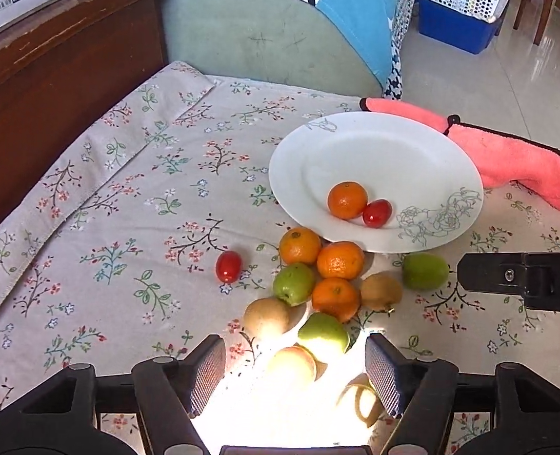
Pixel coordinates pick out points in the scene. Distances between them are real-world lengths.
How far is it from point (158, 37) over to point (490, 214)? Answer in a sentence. The estimated distance from point (490, 214) to point (158, 37) is 48.3 centimetres.
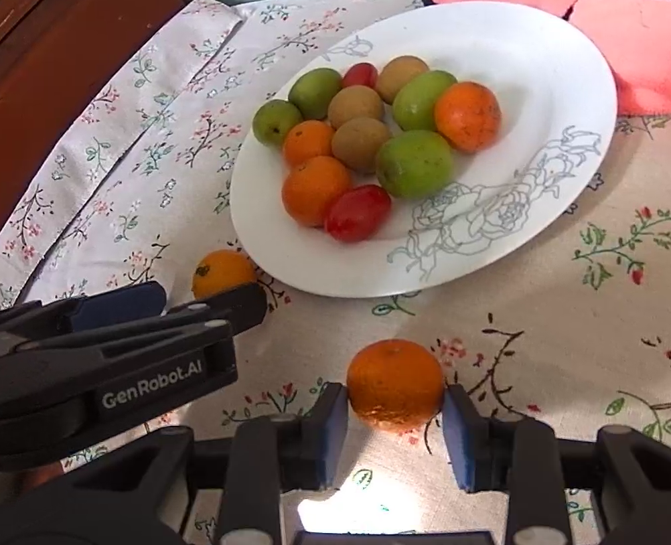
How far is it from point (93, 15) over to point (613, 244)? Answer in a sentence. The estimated distance from point (613, 244) to point (93, 15) is 45.8 centimetres.
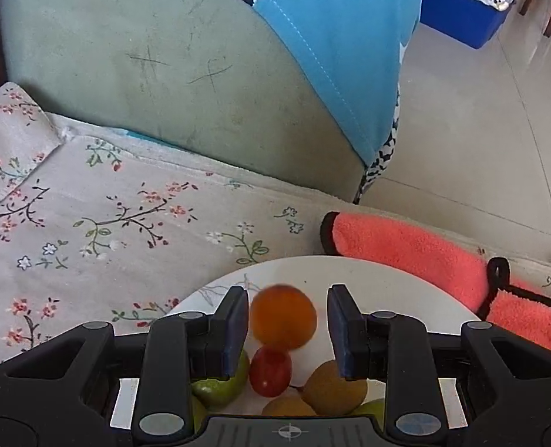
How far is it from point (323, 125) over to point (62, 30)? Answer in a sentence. The estimated distance from point (62, 30) to point (323, 125) is 21.0 centimetres.
